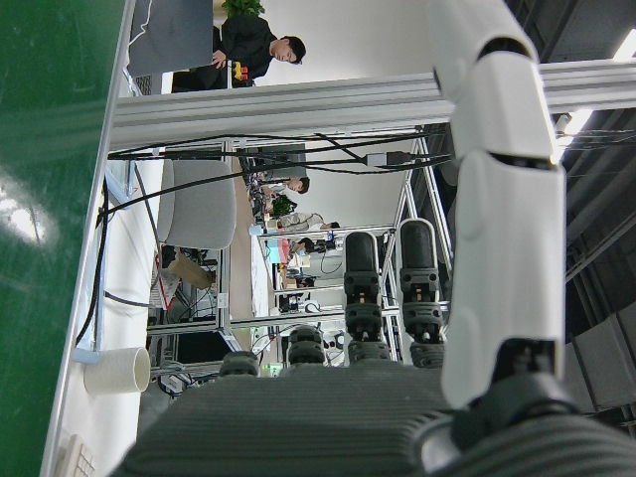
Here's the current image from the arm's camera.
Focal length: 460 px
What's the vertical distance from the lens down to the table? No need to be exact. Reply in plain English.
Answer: It's 15 cm up.
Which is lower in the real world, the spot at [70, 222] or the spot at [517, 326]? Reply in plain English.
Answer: It's the spot at [70, 222].
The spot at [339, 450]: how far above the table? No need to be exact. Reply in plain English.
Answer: Its height is 15 cm.
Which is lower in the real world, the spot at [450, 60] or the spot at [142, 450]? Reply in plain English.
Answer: It's the spot at [142, 450].
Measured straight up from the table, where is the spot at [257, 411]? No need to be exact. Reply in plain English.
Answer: It's 13 cm up.
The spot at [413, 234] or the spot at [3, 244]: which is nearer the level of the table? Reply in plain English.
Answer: The spot at [3, 244] is lower.
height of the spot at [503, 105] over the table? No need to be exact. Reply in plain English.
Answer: It's 19 cm up.
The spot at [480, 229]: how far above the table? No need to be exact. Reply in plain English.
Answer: Its height is 19 cm.
